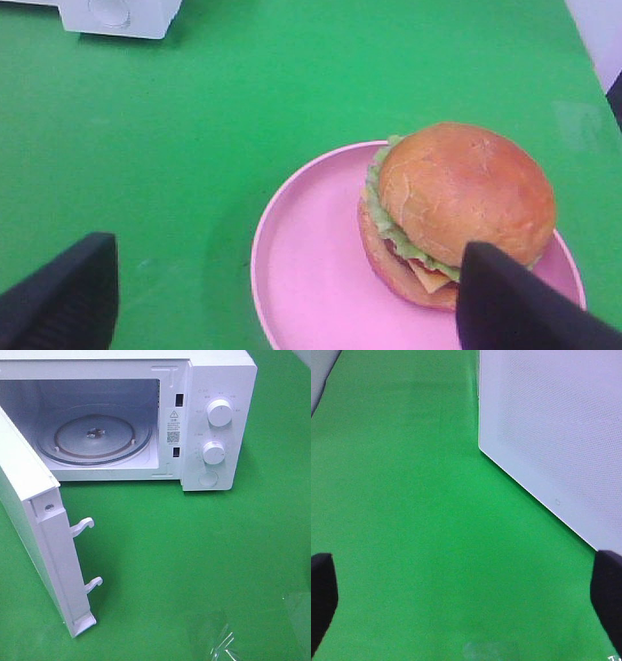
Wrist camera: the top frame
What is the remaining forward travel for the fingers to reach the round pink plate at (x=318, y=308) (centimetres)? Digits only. 20.1
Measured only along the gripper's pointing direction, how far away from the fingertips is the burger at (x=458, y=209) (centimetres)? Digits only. 17.2
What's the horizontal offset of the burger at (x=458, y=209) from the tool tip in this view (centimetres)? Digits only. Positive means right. 9.2
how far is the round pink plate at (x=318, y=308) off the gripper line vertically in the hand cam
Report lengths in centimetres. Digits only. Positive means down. 16.8
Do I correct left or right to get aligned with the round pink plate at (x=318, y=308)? right
